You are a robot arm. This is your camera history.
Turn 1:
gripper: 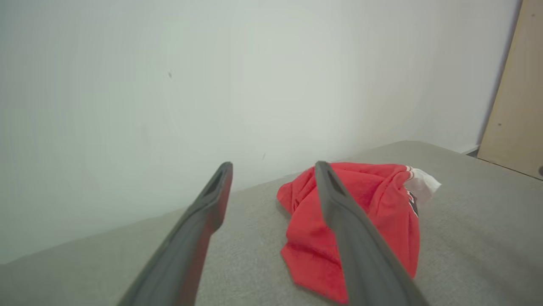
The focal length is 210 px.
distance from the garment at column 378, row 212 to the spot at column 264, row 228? approximately 16.5 cm
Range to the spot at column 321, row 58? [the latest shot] approximately 55.2 cm
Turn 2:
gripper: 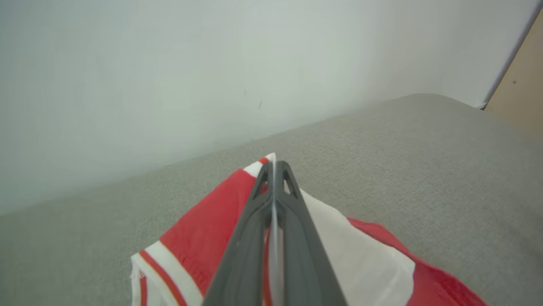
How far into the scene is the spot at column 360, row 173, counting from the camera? approximately 28.4 cm
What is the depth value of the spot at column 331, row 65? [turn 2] approximately 51.2 cm
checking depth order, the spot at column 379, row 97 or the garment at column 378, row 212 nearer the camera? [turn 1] the garment at column 378, row 212
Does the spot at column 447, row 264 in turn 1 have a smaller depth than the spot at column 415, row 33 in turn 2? yes
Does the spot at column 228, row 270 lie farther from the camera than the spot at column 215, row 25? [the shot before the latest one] no
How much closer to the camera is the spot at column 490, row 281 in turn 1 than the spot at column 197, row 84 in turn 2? 18.3 cm
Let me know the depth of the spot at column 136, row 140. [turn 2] approximately 41.1 cm
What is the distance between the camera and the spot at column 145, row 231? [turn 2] approximately 22.1 cm
